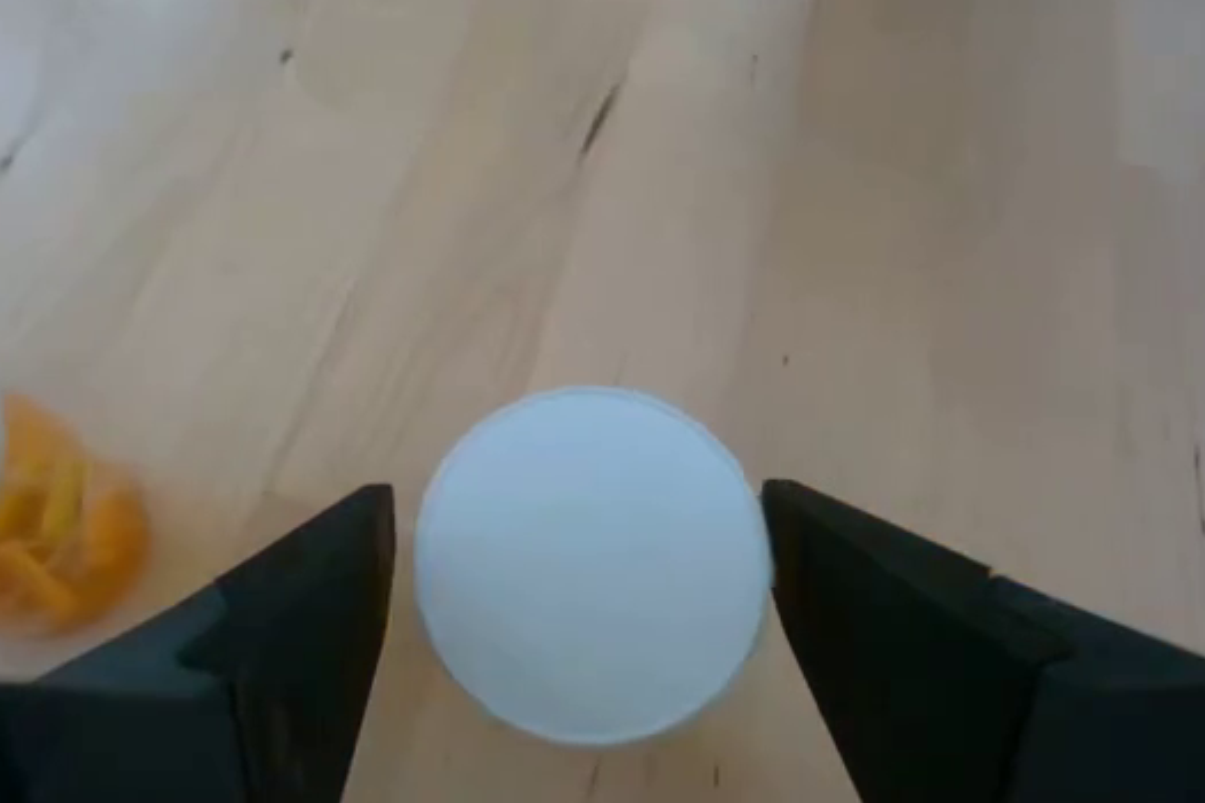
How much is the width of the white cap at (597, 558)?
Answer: It measures about 4.3 cm.
